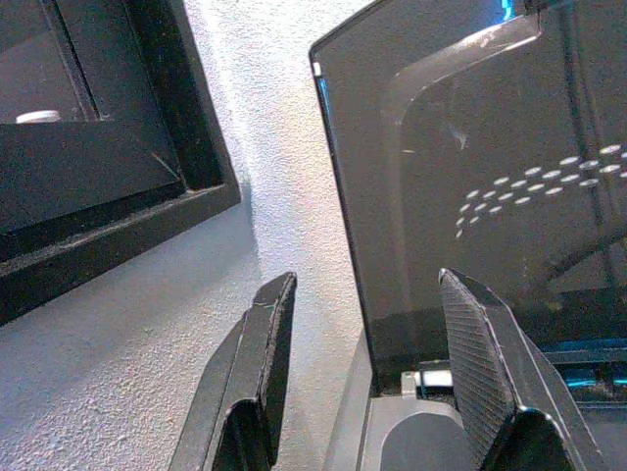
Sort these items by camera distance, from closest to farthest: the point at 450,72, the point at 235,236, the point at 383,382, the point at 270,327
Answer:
the point at 270,327
the point at 450,72
the point at 383,382
the point at 235,236

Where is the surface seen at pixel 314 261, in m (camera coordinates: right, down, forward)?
(-0.002, 0.035, 0.520)

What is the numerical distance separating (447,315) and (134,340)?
0.261 meters

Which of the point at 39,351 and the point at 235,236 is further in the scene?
the point at 235,236

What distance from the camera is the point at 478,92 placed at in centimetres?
26.5

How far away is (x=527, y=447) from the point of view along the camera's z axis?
68mm

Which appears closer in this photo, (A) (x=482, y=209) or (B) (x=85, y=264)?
(B) (x=85, y=264)

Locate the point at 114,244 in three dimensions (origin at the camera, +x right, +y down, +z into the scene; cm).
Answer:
(-13.7, 0.7, 26.7)

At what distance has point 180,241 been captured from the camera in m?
0.361

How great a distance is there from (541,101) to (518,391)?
249mm

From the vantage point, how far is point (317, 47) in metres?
0.281

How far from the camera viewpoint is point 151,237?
306mm

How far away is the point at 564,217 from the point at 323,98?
190 mm

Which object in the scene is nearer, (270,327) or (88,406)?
(270,327)

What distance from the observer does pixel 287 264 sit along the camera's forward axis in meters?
0.526

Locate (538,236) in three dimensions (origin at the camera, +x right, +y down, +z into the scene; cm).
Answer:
(15.9, 0.2, 28.3)

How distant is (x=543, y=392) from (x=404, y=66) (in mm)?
251

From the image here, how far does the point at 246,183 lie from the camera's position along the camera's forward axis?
486 mm

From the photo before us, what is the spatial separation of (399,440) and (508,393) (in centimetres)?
24.4

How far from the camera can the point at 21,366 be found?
214 millimetres

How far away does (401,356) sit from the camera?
13.01 inches

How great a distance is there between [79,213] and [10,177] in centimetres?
5.2

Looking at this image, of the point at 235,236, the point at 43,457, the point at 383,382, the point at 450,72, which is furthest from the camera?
the point at 235,236
